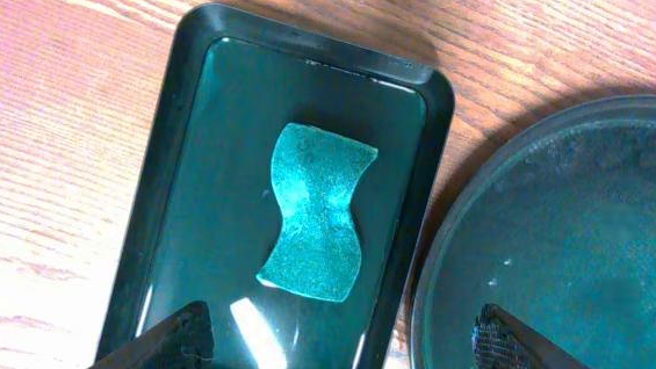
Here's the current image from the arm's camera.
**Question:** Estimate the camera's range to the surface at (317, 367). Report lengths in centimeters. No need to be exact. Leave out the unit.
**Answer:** 29

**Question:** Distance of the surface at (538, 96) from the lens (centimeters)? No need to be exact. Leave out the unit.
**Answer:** 30

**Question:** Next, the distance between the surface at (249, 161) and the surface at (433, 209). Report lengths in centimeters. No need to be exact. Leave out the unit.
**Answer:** 15

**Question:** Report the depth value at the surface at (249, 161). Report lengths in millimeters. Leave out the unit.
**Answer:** 286

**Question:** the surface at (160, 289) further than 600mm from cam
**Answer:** no

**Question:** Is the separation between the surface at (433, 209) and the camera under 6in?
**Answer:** no

